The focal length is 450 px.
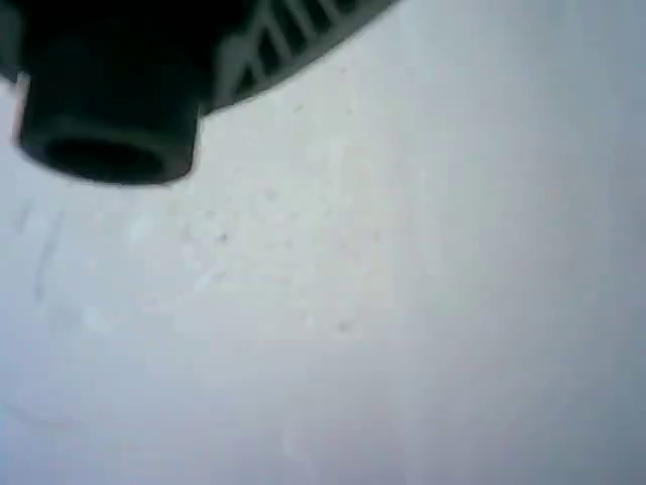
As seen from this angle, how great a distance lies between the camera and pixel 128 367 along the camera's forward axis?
0.279 metres

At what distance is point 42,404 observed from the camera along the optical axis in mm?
281

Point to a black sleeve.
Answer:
[108, 130]

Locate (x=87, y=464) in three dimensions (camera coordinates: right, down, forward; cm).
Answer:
(-15.4, 13.8, 28.4)

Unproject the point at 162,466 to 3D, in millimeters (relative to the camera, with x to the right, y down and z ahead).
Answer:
(-107, 138, 284)

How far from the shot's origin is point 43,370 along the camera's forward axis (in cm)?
27.9

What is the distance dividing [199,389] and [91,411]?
0.069 metres

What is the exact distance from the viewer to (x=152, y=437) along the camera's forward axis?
0.282 m

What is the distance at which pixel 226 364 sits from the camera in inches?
10.94

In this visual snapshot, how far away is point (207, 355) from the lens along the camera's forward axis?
0.278 m

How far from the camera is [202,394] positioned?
27.9cm

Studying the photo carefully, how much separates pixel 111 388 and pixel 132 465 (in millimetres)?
50

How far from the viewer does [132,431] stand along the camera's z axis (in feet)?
0.926
